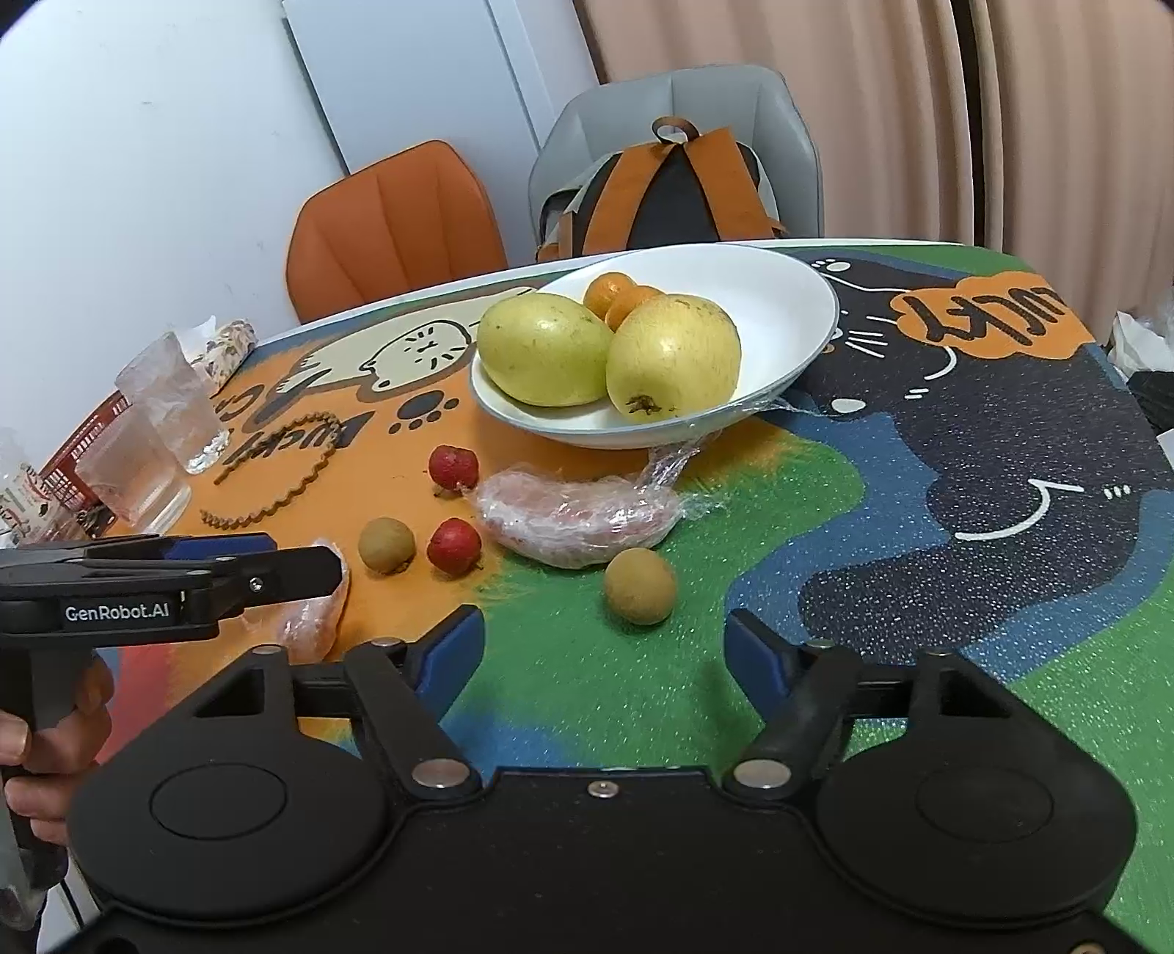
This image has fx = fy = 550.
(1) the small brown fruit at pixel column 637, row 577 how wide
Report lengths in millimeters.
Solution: Best guess: 26 mm.
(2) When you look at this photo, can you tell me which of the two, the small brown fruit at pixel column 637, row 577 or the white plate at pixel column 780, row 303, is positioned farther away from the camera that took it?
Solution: Looks like the white plate.
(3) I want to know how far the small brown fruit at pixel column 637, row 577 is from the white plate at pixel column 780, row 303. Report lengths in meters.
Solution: About 0.199 m.
